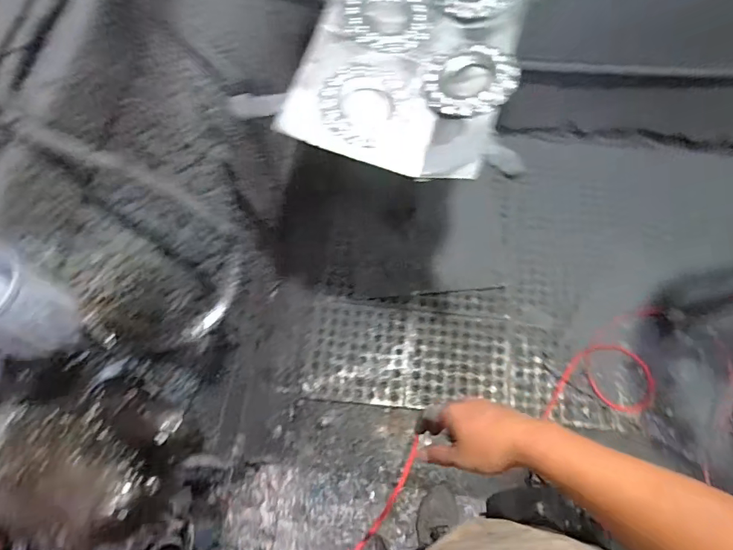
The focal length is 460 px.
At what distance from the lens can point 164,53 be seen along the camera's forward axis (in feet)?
2.65

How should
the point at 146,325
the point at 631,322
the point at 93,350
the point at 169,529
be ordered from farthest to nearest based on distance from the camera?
the point at 631,322
the point at 169,529
the point at 146,325
the point at 93,350

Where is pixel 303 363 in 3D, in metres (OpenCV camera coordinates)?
(-0.188, 0.272, 1.424)

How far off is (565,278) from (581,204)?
24.8cm

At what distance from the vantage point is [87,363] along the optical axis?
58.4cm

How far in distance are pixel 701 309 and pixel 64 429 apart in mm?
1464

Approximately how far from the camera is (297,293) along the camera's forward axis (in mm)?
1480

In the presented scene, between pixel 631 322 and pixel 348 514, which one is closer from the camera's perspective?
pixel 348 514

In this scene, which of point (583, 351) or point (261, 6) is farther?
point (583, 351)

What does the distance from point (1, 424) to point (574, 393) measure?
1295 millimetres

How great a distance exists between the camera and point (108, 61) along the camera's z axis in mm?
663

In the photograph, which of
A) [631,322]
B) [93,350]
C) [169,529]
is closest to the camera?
[93,350]

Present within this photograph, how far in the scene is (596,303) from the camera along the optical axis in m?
1.50

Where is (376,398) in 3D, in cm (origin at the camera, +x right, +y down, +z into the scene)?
(3.4, 36.5, 136.4)

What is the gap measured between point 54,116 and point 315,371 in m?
0.98

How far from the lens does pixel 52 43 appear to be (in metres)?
0.59

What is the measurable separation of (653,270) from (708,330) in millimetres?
220

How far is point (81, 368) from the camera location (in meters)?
0.58

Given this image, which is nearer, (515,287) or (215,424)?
(215,424)

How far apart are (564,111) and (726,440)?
1.08 m

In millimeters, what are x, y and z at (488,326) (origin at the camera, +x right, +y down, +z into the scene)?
(380, 160, 1410)

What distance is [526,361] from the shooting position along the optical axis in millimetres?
1367

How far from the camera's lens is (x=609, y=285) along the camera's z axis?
1.46m
